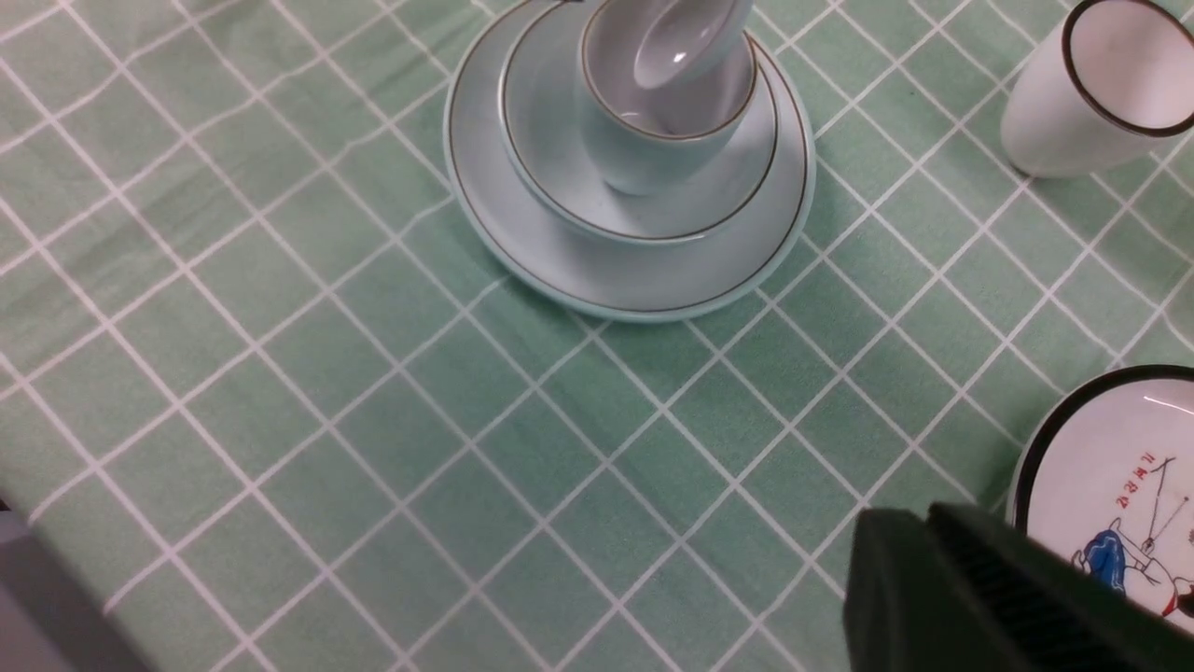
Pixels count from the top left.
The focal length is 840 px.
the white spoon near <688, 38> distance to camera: 35.1 cm
